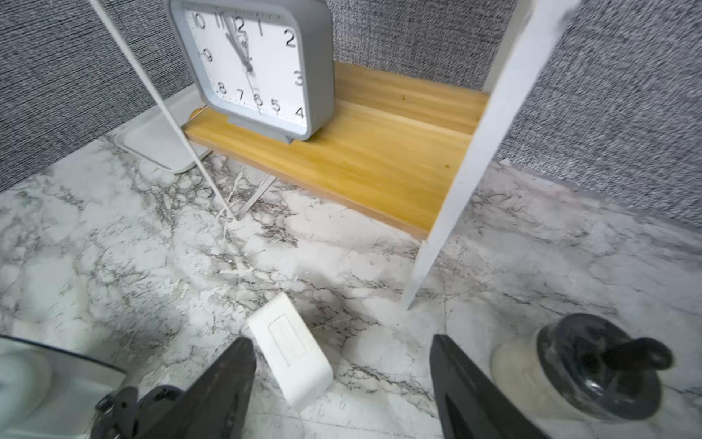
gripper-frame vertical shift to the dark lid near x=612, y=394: Down 0.08 meters
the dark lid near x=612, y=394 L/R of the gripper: Right
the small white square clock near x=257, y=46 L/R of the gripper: Left
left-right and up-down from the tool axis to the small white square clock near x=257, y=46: Left 0.07 meters, up 0.11 meters
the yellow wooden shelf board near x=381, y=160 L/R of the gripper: Right
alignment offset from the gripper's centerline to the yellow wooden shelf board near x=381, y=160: Right 0.03 meters, up 0.03 meters
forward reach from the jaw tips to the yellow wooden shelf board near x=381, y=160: 0.16 meters
